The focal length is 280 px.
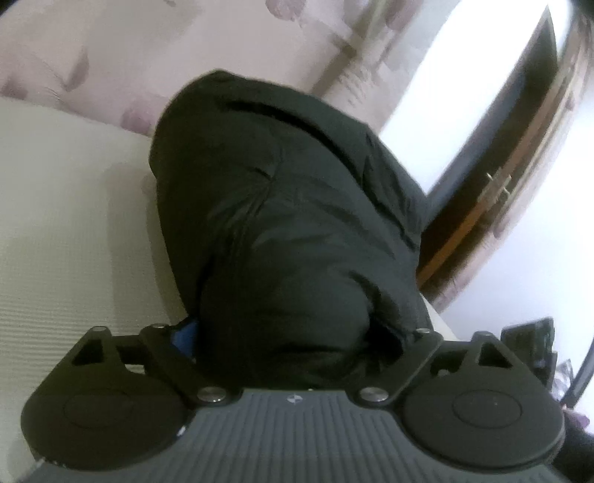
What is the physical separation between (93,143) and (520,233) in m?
1.31

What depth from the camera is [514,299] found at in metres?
0.94

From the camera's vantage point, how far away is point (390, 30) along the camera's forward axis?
0.39m

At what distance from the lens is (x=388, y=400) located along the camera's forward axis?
5.7 cm

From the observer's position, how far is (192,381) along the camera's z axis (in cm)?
6.3

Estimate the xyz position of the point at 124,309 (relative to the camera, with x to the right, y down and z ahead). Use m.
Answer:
(-0.108, 0.040, 0.151)

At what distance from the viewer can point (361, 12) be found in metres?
0.36

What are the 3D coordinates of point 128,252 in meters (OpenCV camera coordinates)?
(-0.124, 0.005, 0.184)

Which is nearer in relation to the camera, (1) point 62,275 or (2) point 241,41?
(1) point 62,275

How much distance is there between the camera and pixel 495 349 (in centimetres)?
7.1

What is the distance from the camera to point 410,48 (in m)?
0.41

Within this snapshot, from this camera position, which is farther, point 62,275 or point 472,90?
point 472,90

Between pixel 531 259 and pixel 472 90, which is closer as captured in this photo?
pixel 472 90

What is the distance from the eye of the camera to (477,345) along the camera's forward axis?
0.07 m

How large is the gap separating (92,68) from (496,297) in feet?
4.96

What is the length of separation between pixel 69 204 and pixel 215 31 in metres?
0.34
